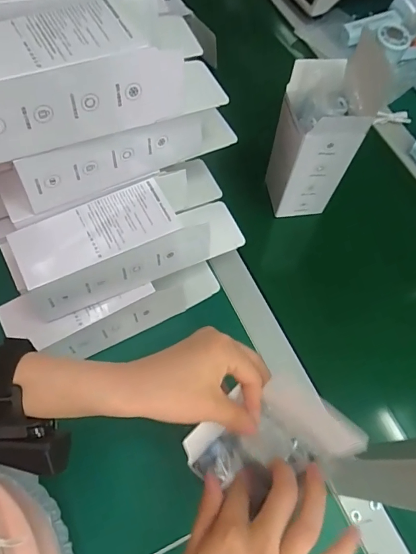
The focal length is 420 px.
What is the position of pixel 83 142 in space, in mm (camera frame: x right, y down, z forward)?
(-113, -122, 382)

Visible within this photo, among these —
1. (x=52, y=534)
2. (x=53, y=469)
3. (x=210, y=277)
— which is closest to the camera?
(x=53, y=469)

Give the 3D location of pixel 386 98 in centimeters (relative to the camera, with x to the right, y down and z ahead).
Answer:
(31.6, -31.6, 74.6)

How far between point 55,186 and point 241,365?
0.251m

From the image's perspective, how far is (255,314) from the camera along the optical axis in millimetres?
590

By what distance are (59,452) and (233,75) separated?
1190 mm

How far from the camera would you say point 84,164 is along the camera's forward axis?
40.5 centimetres

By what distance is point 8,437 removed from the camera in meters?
0.314

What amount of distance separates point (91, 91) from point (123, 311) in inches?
9.21

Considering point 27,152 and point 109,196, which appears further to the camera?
point 109,196

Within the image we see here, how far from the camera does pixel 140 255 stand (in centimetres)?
43.4

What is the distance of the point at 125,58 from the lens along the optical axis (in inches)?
13.57

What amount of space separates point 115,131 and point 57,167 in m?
0.063

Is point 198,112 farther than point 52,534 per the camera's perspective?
Yes

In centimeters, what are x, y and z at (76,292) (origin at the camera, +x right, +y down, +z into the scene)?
(-13.4, 1.6, 43.1)

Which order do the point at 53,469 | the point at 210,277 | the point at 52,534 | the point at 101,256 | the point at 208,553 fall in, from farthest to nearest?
the point at 210,277
the point at 101,256
the point at 52,534
the point at 53,469
the point at 208,553

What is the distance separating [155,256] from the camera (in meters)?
0.449

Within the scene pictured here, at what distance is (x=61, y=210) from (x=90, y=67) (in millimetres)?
149

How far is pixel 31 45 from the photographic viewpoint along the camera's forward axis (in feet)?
1.091

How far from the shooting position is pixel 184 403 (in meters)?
0.290

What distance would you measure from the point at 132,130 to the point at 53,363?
0.748 ft

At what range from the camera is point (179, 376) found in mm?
287

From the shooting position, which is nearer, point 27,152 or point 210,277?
point 27,152
